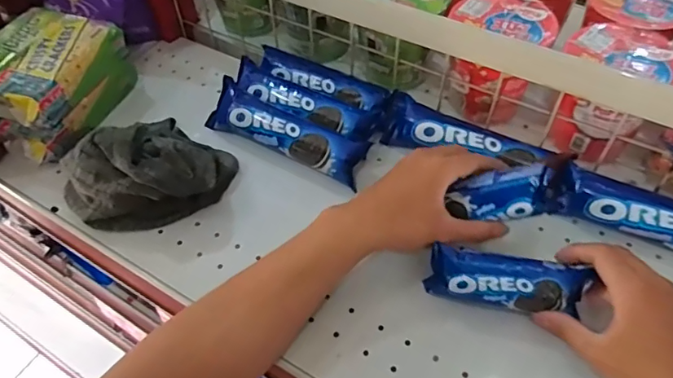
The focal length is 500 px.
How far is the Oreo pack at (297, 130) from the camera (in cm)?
53.5
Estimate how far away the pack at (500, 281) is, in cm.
41.2
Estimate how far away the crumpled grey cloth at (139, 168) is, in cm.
49.7
